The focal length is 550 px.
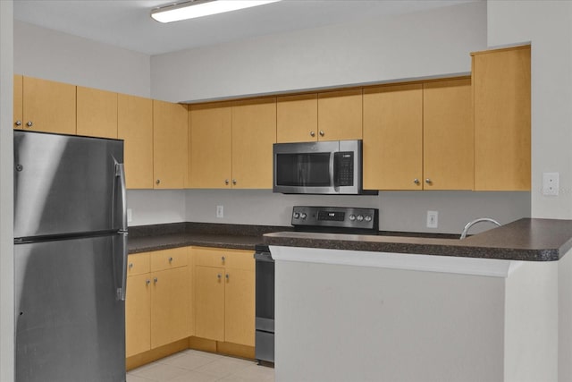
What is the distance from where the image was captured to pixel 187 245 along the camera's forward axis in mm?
4293

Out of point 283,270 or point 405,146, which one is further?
point 405,146

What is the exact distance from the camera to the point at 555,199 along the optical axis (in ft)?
9.03

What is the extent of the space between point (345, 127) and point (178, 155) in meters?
1.48

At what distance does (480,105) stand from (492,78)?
15 cm

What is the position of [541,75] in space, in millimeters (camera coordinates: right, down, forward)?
(1281, -579, 2781)

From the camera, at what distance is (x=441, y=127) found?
358cm

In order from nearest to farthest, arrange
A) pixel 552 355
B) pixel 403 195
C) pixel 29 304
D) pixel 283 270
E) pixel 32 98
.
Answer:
pixel 283 270 → pixel 552 355 → pixel 29 304 → pixel 32 98 → pixel 403 195

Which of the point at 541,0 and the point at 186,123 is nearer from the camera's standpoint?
the point at 541,0

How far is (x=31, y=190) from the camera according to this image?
2.87 metres

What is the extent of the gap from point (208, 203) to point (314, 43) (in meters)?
1.77

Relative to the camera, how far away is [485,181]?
2988 mm

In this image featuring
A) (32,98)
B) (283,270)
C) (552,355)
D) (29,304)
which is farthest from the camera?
(32,98)

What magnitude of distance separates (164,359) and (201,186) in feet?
4.57

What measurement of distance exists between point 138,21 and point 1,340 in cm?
233

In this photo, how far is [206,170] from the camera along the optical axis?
15.1 ft

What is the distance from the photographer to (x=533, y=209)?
9.23 feet

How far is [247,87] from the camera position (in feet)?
13.9

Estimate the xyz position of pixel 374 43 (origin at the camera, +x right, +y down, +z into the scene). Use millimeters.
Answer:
(591, -991, 3723)

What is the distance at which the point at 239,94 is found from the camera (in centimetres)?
428

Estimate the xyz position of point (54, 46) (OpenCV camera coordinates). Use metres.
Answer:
(-1.66, -1.03, 3.96)

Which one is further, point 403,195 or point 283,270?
point 403,195

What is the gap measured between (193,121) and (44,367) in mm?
2374
